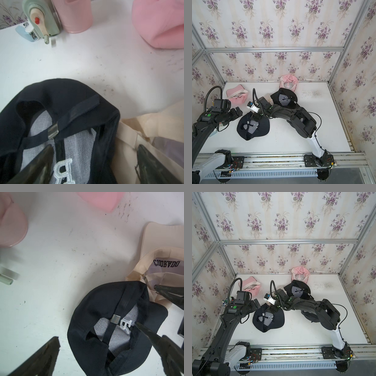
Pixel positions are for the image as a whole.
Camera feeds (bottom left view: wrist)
what is distance of the surface at (23, 318) to the camera
[mm] Answer in a sentence. It's about 237 millimetres away.
I'd like the distance from the camera to the strap at (123, 301). [mm] Tell me briefly. 191 millimetres.
Which of the metal buckle at (115, 319) and the surface at (178, 293) is at the front, depth-wise? Answer in a sentence. The closer one is the surface at (178, 293).
how much further is the surface at (105, 244) than the surface at (144, 285) from the cam
[mm] Answer in a sentence. My estimate is 74 millimetres.
In this photo, does the surface at (60, 324) lie less than 100 millimetres from the point the shot was taken from? Answer yes or no. no
How far apart, point to point, are the strap at (123, 301) and the surface at (178, 293)? [mm] Tell me briefly. Looks like 98 millimetres.
Say the depth of the surface at (71, 225). [mm] Tell me briefly. Depth: 246 millimetres.
